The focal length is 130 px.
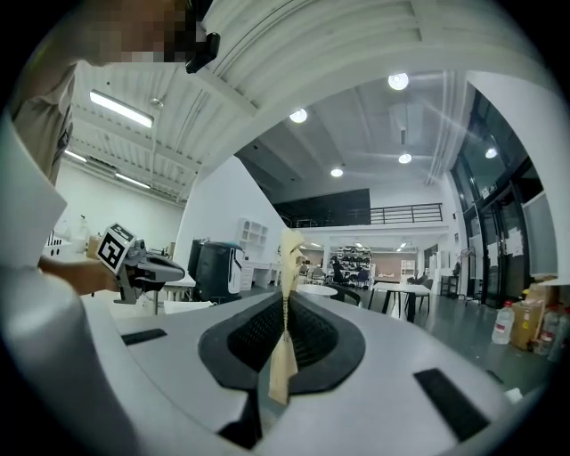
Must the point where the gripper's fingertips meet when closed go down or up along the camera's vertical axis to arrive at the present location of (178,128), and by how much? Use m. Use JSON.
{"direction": "up", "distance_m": 1.626}

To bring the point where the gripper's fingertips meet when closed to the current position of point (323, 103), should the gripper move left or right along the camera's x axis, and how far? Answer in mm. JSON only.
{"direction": "right", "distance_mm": 1244}

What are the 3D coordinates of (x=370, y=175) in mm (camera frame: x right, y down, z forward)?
(4260, -2641, 6029)

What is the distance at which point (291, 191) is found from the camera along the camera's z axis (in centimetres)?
883.8

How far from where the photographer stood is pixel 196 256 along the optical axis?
2.15 metres

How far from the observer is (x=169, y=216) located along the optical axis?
13.303 feet

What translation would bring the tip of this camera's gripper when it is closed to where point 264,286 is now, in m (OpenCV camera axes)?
(-0.724, 1.770, 3.717)

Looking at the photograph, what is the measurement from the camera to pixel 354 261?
5.78 metres

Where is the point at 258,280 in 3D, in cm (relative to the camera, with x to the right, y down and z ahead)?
(-92.6, 169.5, 398.9)

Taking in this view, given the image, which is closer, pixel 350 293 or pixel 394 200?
pixel 350 293

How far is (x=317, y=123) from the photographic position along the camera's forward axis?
4504 mm

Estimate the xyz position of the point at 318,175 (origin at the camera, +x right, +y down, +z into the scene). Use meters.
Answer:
(1.852, -3.092, 7.838)

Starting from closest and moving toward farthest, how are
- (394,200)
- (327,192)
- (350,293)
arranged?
(350,293) → (394,200) → (327,192)

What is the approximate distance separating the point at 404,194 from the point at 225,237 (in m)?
7.53

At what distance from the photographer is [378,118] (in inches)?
141.57

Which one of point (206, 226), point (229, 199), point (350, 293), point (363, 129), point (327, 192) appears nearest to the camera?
point (350, 293)

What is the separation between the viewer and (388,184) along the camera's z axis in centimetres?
559.0

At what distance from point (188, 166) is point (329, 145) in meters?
5.67

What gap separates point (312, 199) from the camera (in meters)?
8.31

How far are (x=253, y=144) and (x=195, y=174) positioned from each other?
4.47 m

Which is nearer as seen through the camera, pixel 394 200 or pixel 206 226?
pixel 206 226

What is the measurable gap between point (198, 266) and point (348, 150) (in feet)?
23.05

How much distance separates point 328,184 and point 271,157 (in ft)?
11.65

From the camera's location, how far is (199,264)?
2.02 m

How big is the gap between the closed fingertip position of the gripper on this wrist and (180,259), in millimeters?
2578

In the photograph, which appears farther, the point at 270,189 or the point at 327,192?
the point at 270,189

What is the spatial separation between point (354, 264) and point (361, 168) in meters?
4.93
